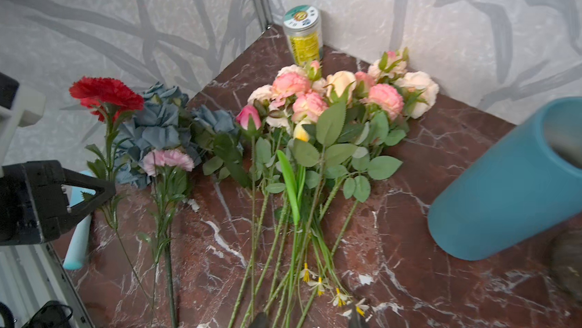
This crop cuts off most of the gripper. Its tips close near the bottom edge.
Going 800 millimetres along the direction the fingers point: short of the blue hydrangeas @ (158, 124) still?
nope
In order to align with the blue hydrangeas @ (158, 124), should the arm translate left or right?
Confirmed: left.
